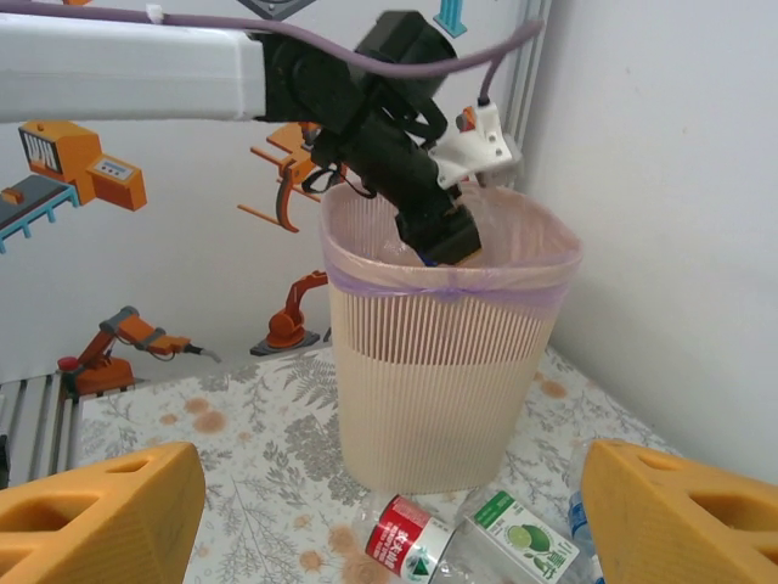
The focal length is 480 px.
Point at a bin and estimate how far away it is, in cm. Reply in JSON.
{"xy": [438, 389], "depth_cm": 46.3}
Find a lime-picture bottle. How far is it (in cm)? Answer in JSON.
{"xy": [526, 548], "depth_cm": 45.7}
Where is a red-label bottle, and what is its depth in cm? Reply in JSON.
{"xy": [407, 535], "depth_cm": 43.5}
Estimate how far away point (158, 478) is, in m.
0.08
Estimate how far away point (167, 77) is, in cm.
29.4
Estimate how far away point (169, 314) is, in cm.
72.1
